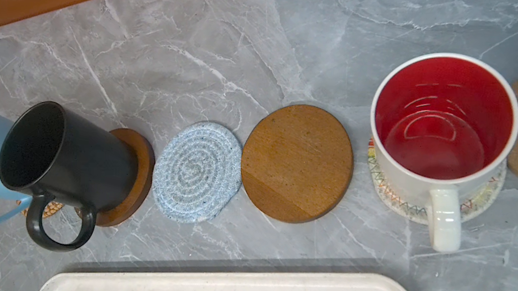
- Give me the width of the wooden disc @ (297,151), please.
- 4.2 inches
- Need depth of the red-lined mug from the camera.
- Around 10.8 inches.
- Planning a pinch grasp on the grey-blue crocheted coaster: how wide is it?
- Just about 4.1 inches.
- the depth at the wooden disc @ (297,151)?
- About 12.5 inches from the camera.
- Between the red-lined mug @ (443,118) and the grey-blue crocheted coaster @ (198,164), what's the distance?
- My estimate is 9.4 inches.
